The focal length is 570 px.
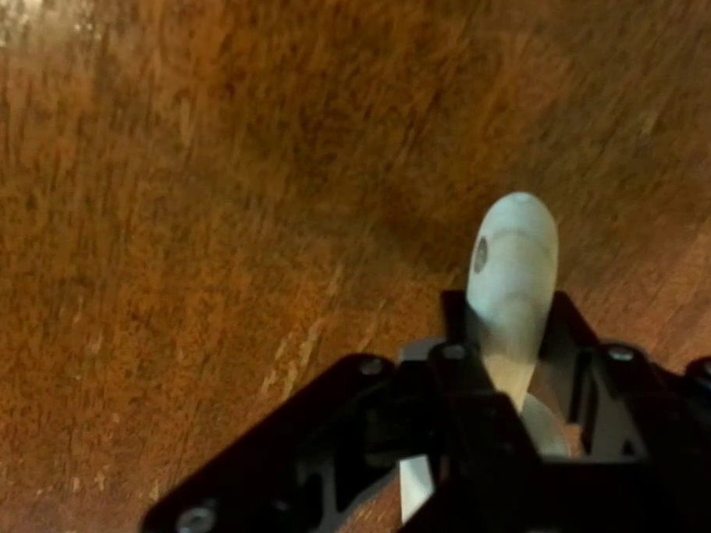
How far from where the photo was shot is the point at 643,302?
20.3cm

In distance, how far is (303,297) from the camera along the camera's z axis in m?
0.18

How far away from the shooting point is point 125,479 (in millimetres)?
219

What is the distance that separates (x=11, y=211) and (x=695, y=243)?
0.679ft

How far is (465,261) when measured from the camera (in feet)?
0.59

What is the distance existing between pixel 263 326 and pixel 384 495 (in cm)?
11.2

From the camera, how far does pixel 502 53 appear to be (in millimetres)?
143

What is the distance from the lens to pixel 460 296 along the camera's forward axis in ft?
0.52

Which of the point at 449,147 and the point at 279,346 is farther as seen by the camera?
the point at 279,346

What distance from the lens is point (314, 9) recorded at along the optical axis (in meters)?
0.13

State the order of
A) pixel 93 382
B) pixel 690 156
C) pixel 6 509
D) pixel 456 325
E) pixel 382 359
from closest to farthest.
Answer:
1. pixel 382 359
2. pixel 456 325
3. pixel 690 156
4. pixel 93 382
5. pixel 6 509

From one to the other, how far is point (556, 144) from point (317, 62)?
0.234 feet

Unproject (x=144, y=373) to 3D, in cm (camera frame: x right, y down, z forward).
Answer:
(-6.7, 3.4, 19.0)

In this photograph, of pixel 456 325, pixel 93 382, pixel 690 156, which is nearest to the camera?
pixel 456 325

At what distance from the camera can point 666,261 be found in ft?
0.63

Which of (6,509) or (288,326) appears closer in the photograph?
(288,326)

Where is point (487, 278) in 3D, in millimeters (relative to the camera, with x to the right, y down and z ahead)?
(35, 3, 148)

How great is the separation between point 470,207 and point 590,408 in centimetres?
6.9

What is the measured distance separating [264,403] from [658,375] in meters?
0.13

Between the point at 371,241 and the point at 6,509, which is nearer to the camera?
the point at 371,241

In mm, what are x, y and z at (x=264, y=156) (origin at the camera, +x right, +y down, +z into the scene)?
(-23, -29, 152)

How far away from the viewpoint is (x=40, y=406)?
192mm

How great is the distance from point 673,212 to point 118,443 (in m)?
0.20
